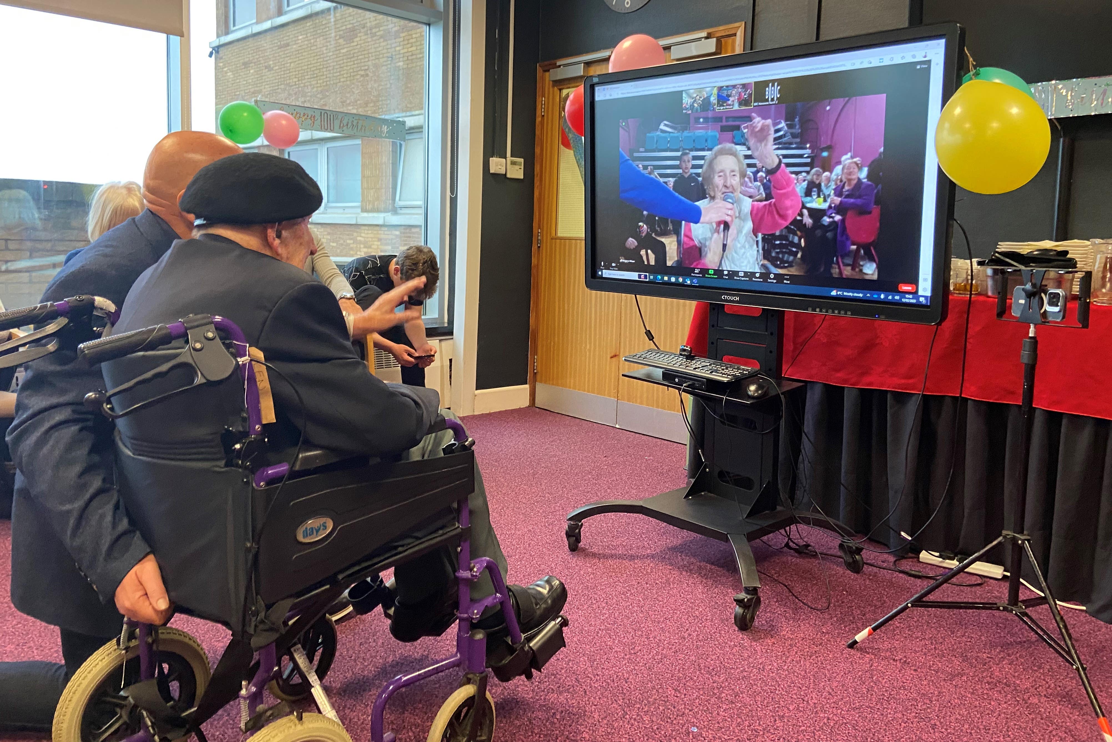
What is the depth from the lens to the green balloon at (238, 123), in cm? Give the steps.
Edges: (218, 122), (263, 122)
Physical size across the view ~ 20.0 cm
Size in the image = 263 - 218 = 45 px
Focal length ~ 820 px
Distance = focal length * physical size / size in the image = 820 * 20.0 / 45 = 364.4 cm
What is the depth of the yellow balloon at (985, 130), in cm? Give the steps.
Edges: (935, 136), (1050, 136)
Physical size across the view ~ 27.6 cm
Size in the image = 1050 - 935 = 115 px
Distance = focal length * physical size / size in the image = 820 * 27.6 / 115 = 196.8 cm
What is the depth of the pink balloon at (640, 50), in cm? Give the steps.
Edges: (609, 62), (664, 53)
Physical size across the view ~ 24.5 cm
Size in the image = sqrt((664 - 609)**2 + (62 - 53)**2) = 56 px
Distance = focal length * physical size / size in the image = 820 * 24.5 / 56 = 358.8 cm
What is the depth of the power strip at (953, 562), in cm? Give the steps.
Edges: (919, 556), (1003, 573)
Physical size across the view ~ 27.7 cm
Size in the image = sqrt((1003 - 919)**2 + (573 - 556)**2) = 86 px
Distance = focal length * physical size / size in the image = 820 * 27.7 / 86 = 264.1 cm
